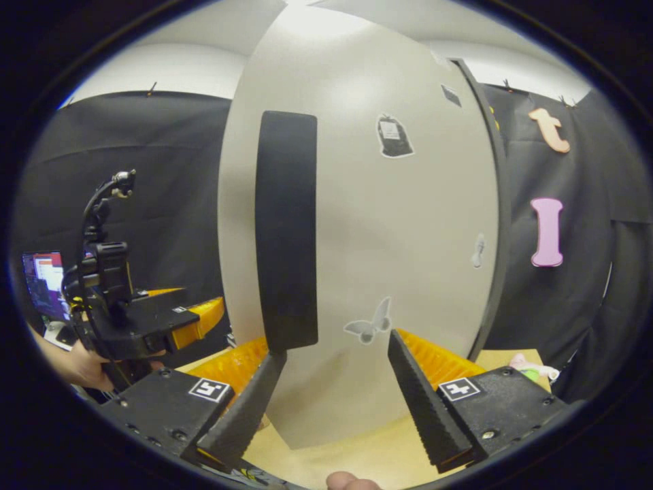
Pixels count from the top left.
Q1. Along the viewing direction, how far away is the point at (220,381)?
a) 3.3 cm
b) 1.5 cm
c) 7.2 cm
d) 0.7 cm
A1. c

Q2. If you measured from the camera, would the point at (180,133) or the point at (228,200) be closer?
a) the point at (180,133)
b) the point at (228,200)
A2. b

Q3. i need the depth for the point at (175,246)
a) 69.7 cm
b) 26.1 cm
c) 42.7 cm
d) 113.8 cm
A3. a

